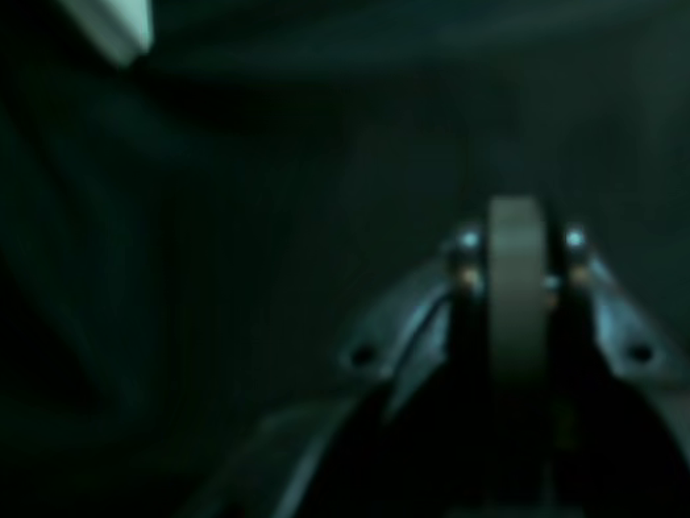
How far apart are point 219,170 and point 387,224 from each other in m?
0.078

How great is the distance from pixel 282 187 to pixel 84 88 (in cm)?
12.4

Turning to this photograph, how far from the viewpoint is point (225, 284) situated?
0.262m

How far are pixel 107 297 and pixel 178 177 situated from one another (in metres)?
0.052

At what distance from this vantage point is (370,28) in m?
0.296

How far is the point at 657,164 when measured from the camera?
212mm

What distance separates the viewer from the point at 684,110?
217 millimetres

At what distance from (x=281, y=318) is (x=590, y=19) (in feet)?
0.504

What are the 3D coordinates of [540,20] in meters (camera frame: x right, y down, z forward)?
(0.073, -0.090, 0.262)

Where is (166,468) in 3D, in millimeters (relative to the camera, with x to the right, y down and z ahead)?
(-53, 65, 236)

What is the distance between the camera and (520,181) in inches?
9.07

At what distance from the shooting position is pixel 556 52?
251 millimetres

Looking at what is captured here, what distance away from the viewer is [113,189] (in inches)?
12.12

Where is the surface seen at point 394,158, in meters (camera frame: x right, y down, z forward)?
(0.018, -0.035, 0.257)

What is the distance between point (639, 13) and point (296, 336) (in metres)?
0.165

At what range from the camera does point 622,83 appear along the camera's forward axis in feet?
0.761

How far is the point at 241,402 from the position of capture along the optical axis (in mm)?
235
